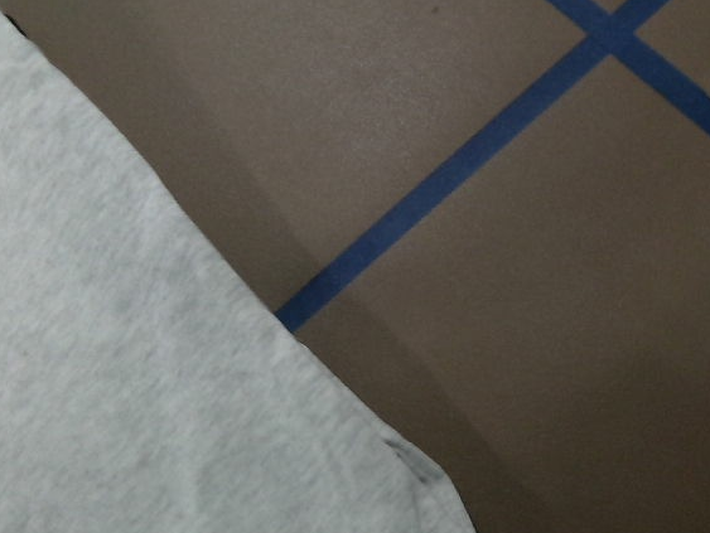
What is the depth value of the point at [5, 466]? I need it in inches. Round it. 8 inches.
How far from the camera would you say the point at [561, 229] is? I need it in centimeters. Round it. 18 centimeters.
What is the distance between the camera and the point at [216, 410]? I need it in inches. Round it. 8 inches.
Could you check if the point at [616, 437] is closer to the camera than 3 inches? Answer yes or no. No.
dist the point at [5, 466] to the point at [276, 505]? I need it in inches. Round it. 4 inches.
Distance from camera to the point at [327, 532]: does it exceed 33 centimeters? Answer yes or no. No.
